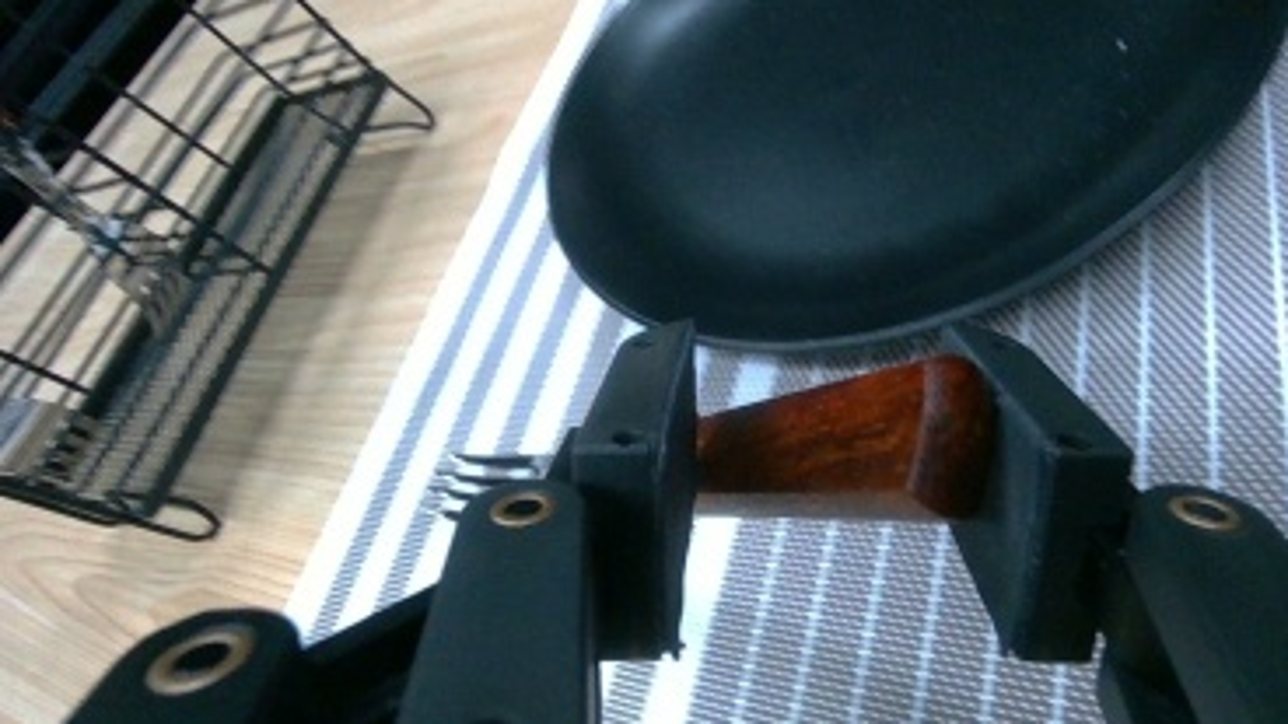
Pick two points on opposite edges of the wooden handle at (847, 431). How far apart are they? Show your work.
Actual size ≈ 1.7 cm
Edge pixels: (847, 379), (847, 519)
Apparent size = 519 - 379 = 140 px
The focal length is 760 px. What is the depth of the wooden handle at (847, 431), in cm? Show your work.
Distance from the camera = focal length * actual size / apparent size = 760 * 1.7 / 140 = 9.2 cm
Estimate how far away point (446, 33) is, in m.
0.410
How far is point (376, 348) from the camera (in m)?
0.292
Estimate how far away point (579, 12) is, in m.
0.356
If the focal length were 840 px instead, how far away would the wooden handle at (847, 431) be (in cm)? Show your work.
Distance from the camera = focal length * actual size / apparent size = 840 * 1.7 / 140 = 10.2 cm
